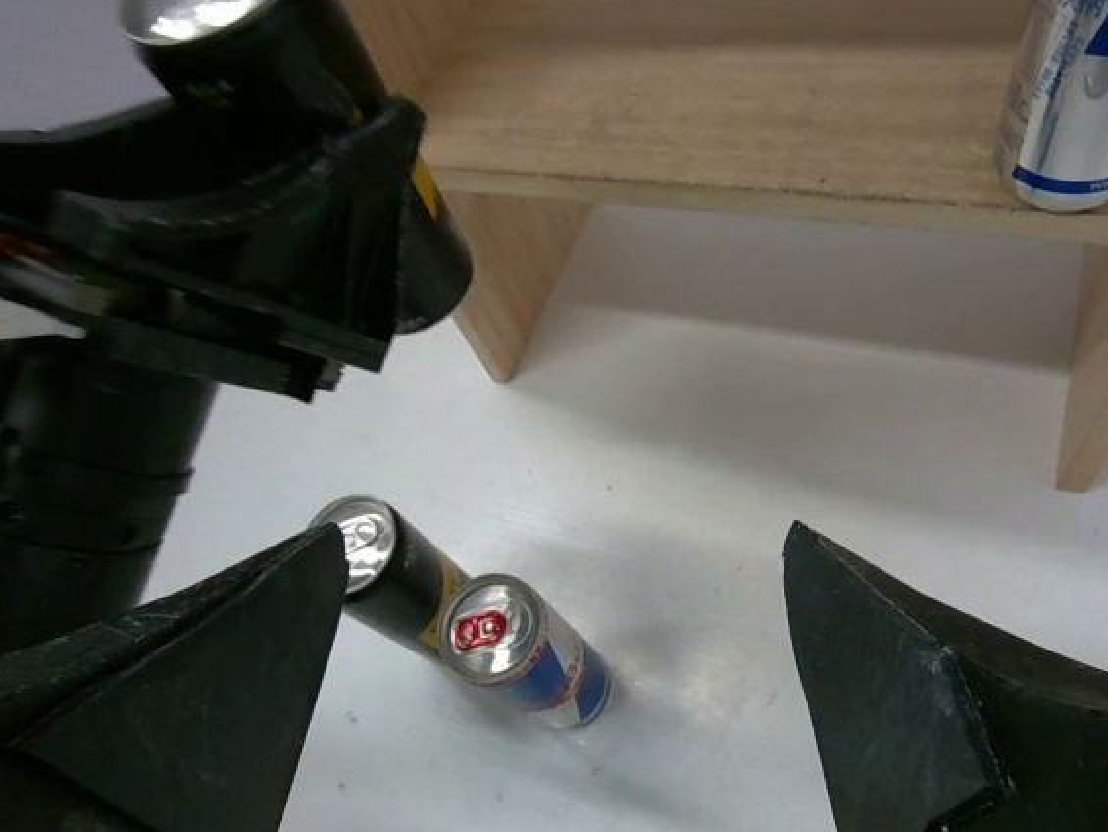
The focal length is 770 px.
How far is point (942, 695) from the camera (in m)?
0.081
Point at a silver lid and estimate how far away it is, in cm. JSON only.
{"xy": [365, 520], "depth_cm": 38.5}
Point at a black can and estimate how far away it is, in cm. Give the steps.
Pixel: (401, 583)
Edge pixels: (352, 617), (422, 535)
Size in the image = √((422 − 352)² + (617 − 535)²) = 108 px
True size ≈ 5.3 cm
Depth = focal length × true size ÷ size in the image = 770 × 5.3 ÷ 108 = 37.8 cm
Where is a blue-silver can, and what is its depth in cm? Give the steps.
Pixel: (504, 642)
Edge pixels: (506, 695), (551, 608)
Size in the image = √((551 − 506)² + (695 − 608)²) = 98 px
True size ≈ 4.4 cm
Depth = focal length × true size ÷ size in the image = 770 × 4.4 ÷ 98 = 34.6 cm
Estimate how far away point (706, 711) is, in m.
0.438
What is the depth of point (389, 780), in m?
0.468
